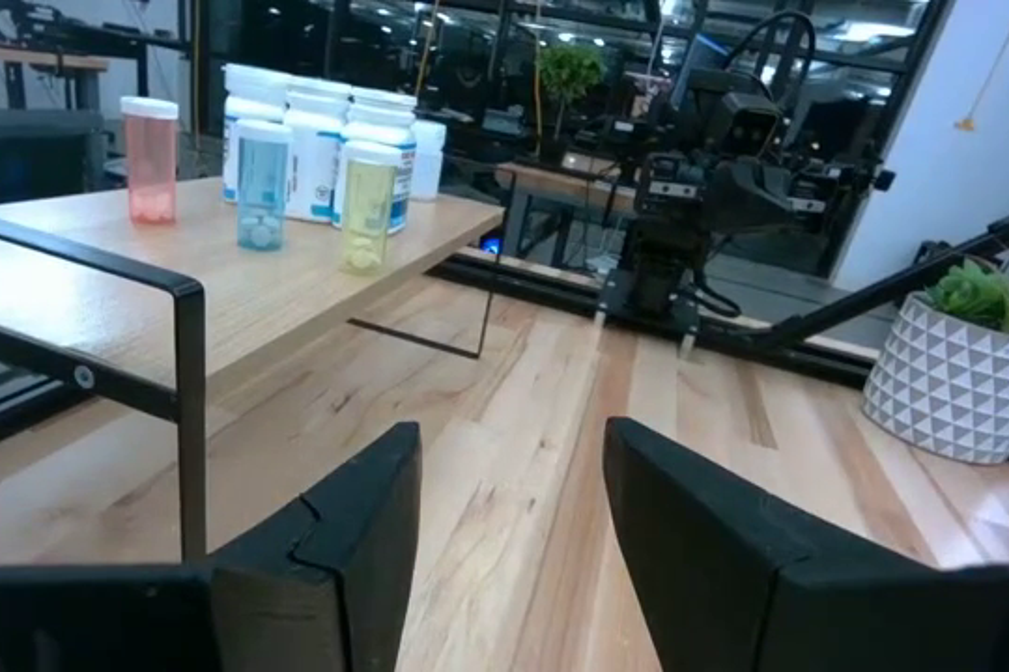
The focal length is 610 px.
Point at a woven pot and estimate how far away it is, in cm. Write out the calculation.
Position in the image: (959, 376)
Opposite edges: (933, 452), (982, 327)
Apparent span = √((982 − 933)² + (452 − 327)²) = 134 px
True span ≈ 12.5 cm
Distance = focal length × true span / apparent span = 610 × 12.5 / 134 = 56.9 cm
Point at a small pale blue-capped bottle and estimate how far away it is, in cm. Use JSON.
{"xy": [266, 137], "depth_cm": 29.2}
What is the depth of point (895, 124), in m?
3.601
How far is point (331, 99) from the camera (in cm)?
36.0
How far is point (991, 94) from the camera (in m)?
3.349
